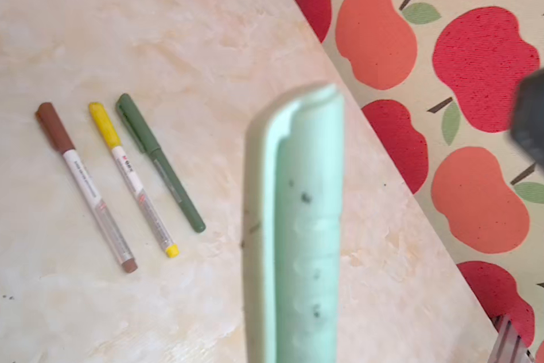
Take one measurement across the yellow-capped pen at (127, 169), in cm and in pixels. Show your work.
True size ≈ 14.2 cm
Edges: (93, 102), (173, 257)
Size in the image = √((173 - 93)² + (257 - 102)²) = 174 px
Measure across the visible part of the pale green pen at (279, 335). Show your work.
True size ≈ 1.5 cm
Edges: (246, 334), (335, 337)
Size in the image = √((335 - 246)² + (337 - 334)²) = 89 px
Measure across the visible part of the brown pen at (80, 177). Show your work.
True size ≈ 14.1 cm
Edges: (41, 104), (131, 272)
Size in the image = √((131 - 41)² + (272 - 104)²) = 191 px
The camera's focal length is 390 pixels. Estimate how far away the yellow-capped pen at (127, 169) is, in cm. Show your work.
Distance = focal length · true size / size in the image = 390 · 14.2 / 174 = 31.8 cm
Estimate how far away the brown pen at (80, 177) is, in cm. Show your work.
Distance = focal length · true size / size in the image = 390 · 14.1 / 191 = 28.8 cm
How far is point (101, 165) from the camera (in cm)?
32.1
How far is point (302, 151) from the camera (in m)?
0.057
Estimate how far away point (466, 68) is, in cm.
63.5
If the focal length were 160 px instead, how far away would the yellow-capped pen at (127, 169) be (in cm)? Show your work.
Distance = focal length · true size / size in the image = 160 · 14.2 / 174 = 13.1 cm
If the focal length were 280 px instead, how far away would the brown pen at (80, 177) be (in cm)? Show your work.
Distance = focal length · true size / size in the image = 280 · 14.1 / 191 = 20.7 cm
